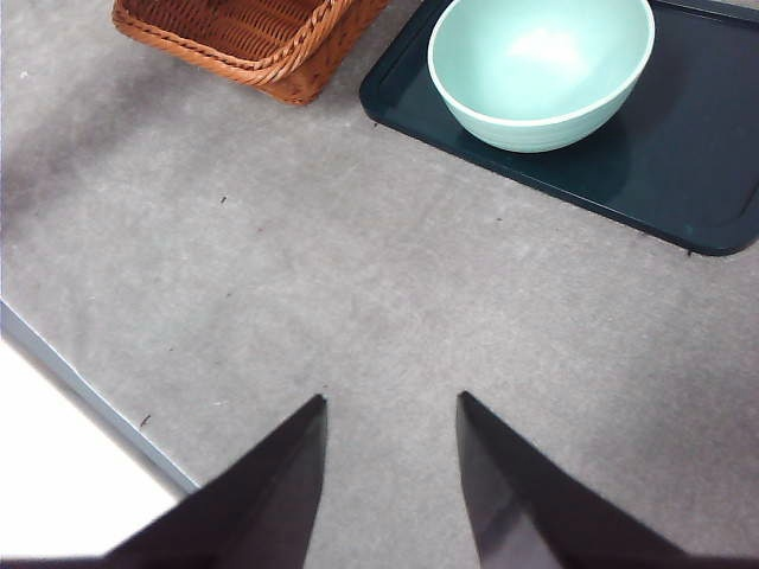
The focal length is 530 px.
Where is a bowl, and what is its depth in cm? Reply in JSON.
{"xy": [530, 74], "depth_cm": 35.1}
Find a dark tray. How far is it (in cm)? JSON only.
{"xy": [670, 168], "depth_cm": 30.5}
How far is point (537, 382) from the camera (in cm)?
28.1
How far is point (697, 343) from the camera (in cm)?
26.8
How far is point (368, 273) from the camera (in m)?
0.33
